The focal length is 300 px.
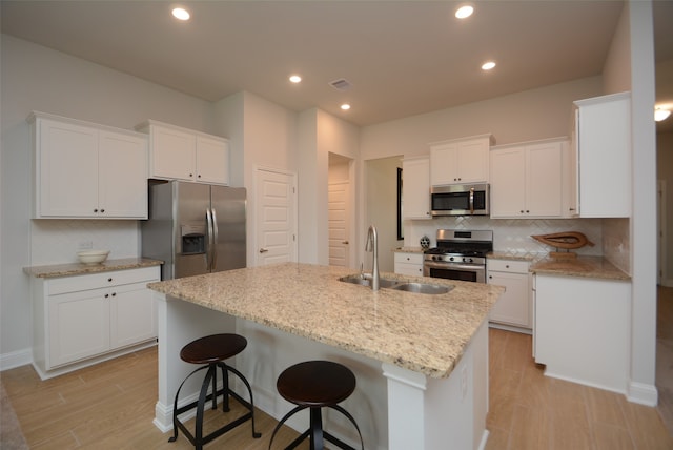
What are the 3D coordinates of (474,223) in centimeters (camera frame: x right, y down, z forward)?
(196, -2, 428)

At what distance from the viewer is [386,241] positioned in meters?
6.13

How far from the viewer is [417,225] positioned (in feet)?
15.7

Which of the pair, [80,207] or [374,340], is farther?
[80,207]

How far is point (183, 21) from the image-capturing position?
2.53m

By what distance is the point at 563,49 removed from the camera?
298 centimetres

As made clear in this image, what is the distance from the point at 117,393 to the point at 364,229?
3947 millimetres

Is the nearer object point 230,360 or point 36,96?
point 230,360

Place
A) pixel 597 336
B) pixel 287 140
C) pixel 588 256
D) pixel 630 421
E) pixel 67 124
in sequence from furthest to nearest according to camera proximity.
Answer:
pixel 287 140
pixel 588 256
pixel 67 124
pixel 597 336
pixel 630 421

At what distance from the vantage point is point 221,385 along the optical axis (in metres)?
2.28

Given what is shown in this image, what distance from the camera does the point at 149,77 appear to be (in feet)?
11.6

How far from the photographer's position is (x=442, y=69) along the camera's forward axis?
3369 mm

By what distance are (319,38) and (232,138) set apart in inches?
71.8

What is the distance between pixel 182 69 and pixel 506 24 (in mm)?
3246

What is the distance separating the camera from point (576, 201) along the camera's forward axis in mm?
2547

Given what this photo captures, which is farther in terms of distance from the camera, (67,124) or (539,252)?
(539,252)

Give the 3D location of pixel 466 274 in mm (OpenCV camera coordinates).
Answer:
(1612, 620, 3752)

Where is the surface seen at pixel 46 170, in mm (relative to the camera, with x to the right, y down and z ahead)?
(-2565, -480, 2676)

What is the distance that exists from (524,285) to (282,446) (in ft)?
10.0

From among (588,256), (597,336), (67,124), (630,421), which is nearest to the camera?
(630,421)

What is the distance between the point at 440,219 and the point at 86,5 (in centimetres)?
446

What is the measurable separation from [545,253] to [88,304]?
492cm

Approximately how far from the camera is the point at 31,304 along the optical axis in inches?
113
